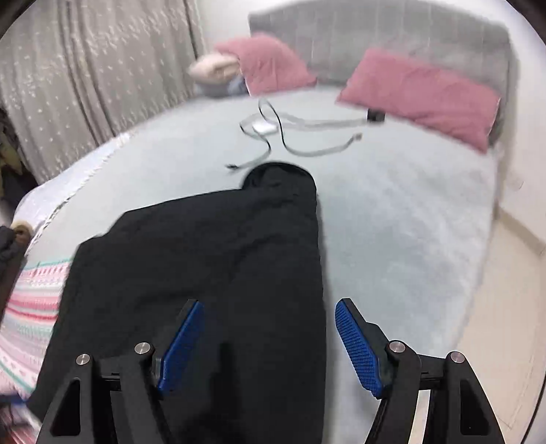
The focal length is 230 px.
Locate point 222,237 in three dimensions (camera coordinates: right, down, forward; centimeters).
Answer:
(-4.9, 1.4, 21.7)

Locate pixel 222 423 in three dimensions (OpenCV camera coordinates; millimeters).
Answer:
(-31, 120, 94)

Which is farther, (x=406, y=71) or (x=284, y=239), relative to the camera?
(x=406, y=71)

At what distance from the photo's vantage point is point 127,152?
80.6 centimetres

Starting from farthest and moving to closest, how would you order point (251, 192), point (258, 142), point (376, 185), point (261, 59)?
point (261, 59), point (258, 142), point (376, 185), point (251, 192)

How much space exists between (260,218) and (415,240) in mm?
243

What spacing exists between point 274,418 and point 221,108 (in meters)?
1.195

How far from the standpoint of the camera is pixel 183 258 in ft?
0.665

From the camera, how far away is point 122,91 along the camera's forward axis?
157.1cm

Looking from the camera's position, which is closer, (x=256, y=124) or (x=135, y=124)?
(x=256, y=124)

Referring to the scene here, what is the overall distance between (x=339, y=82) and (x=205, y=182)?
109.3cm

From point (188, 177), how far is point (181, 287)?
1.303 ft

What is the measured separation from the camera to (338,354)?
19.8 centimetres

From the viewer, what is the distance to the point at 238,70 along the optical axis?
1.110 meters

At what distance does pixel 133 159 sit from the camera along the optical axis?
712mm

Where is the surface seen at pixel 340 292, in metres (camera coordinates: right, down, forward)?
(0.081, 0.084, 0.256)

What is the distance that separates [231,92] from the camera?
3.910 feet

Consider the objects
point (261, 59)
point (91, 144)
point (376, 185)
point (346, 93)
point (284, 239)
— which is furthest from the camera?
point (91, 144)

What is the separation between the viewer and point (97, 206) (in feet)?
1.614

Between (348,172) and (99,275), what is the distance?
468 millimetres

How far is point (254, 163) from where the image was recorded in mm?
521

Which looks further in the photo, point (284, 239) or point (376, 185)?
point (376, 185)

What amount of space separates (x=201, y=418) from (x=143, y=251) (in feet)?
0.573
